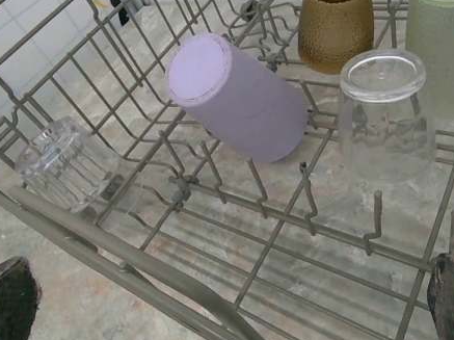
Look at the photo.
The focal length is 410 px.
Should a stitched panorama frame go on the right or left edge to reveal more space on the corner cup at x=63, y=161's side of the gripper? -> Left.
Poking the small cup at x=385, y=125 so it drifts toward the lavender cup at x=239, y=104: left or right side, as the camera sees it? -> Right.
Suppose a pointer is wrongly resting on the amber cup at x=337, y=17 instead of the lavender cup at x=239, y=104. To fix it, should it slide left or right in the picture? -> Left.
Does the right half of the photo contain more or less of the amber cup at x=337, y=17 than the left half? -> More.
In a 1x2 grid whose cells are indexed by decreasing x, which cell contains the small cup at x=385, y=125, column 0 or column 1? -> Column 0.
